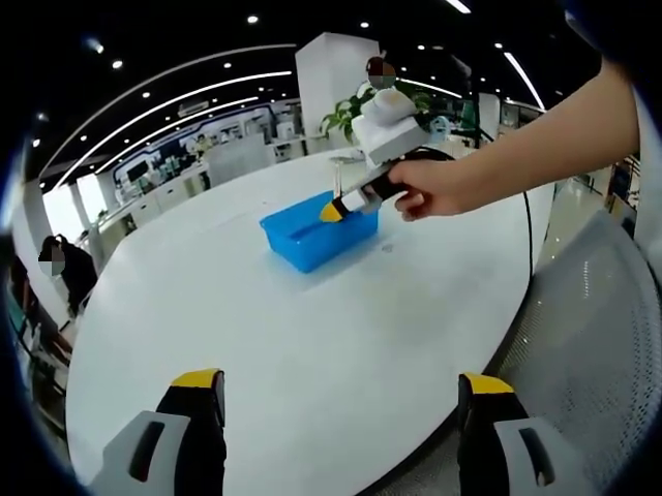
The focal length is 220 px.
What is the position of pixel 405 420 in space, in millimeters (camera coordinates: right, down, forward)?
(51, 125, 142)

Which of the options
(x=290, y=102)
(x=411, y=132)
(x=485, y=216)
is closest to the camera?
(x=411, y=132)

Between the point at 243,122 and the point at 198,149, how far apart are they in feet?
4.15

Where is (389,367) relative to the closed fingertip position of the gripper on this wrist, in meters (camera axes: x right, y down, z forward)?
(0.039, 0.034, 0.068)

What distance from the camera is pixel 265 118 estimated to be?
4115 mm

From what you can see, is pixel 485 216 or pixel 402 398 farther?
pixel 485 216

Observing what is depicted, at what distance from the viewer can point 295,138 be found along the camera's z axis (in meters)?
2.57

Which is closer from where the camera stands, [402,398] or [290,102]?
[402,398]

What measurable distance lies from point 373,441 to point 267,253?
1.024ft

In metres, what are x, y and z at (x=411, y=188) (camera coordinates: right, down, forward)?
(0.082, -0.096, 0.243)

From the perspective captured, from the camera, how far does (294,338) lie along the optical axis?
0.719 ft

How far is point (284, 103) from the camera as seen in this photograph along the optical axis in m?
4.03

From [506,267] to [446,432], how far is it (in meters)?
0.25

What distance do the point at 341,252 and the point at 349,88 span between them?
3.23 metres

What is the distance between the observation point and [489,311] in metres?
0.21

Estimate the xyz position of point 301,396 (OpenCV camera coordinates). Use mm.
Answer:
(-37, 115, 168)

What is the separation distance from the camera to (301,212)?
1.230ft

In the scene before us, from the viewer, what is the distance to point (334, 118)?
0.64 meters

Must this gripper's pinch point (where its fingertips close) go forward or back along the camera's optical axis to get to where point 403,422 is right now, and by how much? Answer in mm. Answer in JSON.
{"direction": "forward", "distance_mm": 25}

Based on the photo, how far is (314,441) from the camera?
5.28 inches

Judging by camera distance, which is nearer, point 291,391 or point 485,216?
point 291,391

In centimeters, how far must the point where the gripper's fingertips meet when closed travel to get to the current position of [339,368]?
8.1

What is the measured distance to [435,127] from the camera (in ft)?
2.03

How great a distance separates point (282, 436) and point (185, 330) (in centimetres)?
19.8

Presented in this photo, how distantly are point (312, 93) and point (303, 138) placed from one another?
0.89 meters

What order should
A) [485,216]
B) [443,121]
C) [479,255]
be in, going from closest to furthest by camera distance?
[479,255], [485,216], [443,121]

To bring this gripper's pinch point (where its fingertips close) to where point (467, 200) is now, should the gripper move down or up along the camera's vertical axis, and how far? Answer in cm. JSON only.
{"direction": "up", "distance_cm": 12.8}
